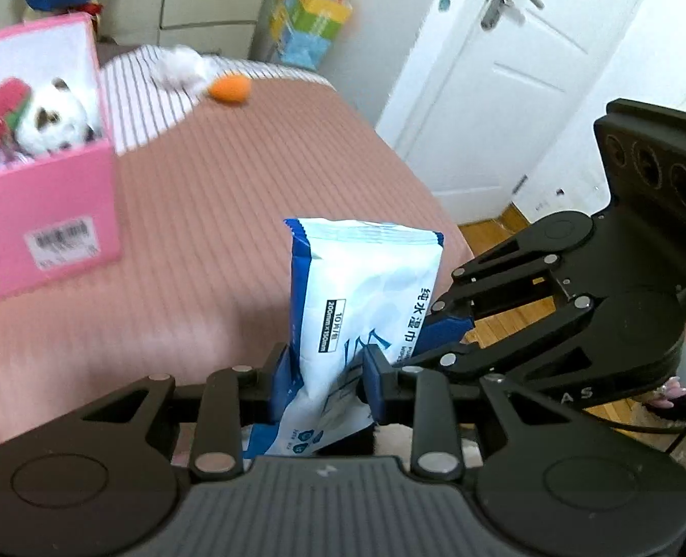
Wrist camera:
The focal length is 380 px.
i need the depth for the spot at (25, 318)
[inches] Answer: ~7.7 inches.
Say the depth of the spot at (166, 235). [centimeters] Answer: ~28.0 centimeters.
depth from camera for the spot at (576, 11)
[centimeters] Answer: ~74.0 centimeters.
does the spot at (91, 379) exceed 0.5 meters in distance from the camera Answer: No.
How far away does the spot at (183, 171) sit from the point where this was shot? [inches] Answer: ~12.9 inches.
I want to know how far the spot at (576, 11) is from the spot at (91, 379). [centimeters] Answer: ~130.9 centimeters.
